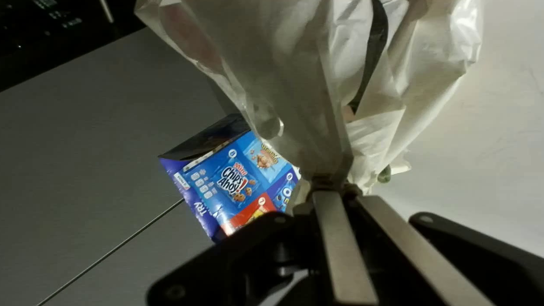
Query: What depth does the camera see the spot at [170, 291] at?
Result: The camera is 8.2 centimetres from the spot at [170, 291].
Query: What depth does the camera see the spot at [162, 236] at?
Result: The camera is 121.5 centimetres from the spot at [162, 236].
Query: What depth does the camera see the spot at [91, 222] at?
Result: The camera is 116.7 centimetres from the spot at [91, 222].
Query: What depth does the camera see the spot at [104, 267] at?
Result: The camera is 113.6 centimetres from the spot at [104, 267].
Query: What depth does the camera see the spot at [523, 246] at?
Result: The camera is 40.0 centimetres from the spot at [523, 246].
